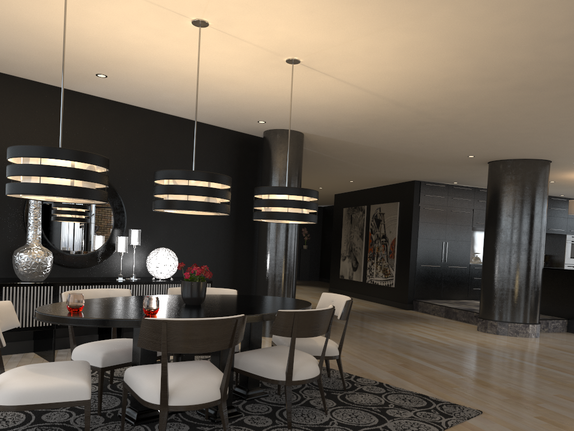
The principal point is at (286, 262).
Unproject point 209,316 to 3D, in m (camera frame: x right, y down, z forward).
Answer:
(-0.47, 0.32, 3.00)

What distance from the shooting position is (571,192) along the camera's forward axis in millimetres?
11065

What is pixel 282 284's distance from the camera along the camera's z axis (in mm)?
6528

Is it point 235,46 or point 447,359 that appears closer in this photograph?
point 235,46

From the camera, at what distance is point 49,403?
2590 millimetres

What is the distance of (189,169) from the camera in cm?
622

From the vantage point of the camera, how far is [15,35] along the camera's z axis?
12.5 feet

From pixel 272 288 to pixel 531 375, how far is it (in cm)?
318

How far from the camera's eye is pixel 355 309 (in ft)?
33.1

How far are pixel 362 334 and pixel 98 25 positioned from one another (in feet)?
16.9

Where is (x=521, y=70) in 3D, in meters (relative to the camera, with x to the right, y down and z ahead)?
(1.91, -1.56, 4.02)

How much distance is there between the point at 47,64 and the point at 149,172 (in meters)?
1.65

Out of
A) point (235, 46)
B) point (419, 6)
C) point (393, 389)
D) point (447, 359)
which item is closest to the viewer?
point (419, 6)

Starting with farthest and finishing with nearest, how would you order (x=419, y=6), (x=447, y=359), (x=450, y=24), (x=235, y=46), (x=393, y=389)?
(x=447, y=359)
(x=393, y=389)
(x=235, y=46)
(x=450, y=24)
(x=419, y=6)

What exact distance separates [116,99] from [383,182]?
6.76 meters

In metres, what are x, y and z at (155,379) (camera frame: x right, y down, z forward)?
(-0.74, 0.66, 2.80)

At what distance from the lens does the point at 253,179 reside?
273 inches

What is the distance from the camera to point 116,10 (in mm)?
3321

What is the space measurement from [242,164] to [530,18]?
4248 millimetres

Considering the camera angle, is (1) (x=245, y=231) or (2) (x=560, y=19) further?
(1) (x=245, y=231)

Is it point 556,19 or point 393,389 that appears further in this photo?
point 393,389

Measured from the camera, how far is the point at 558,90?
4447 mm

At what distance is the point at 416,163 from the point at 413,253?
259 centimetres
